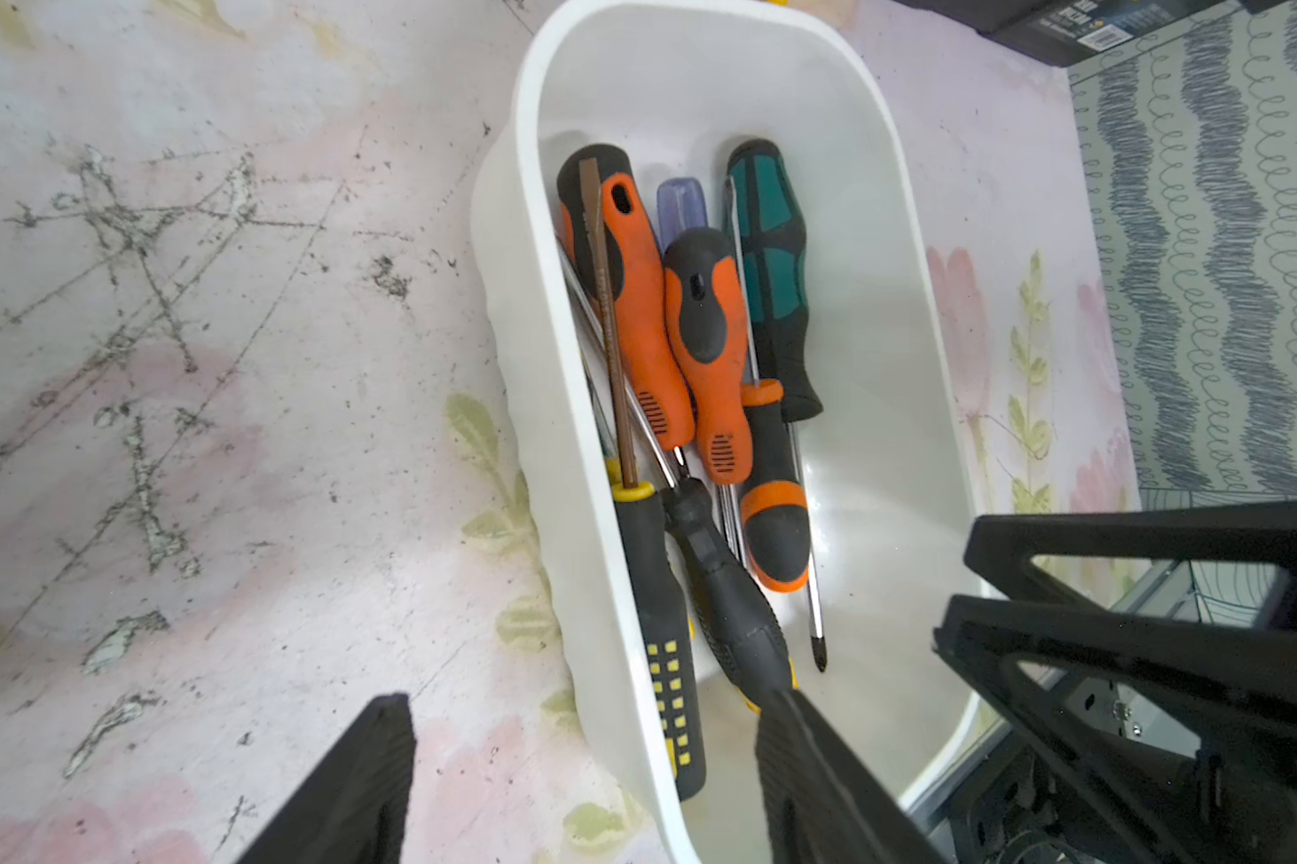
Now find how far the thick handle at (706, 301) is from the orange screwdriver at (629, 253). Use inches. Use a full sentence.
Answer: distance from the orange screwdriver at (629, 253) to the thick handle at (706, 301) is roughly 1.2 in
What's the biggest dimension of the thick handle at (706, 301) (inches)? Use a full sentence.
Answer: At its longest, the thick handle at (706, 301) measures roughly 3.4 in.
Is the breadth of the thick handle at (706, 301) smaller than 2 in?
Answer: yes
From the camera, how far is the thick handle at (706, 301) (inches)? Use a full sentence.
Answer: From the lens, the thick handle at (706, 301) is about 7.8 in away.
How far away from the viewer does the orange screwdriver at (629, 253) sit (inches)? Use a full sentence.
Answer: From where the picture was taken, the orange screwdriver at (629, 253) is about 7.8 in away.
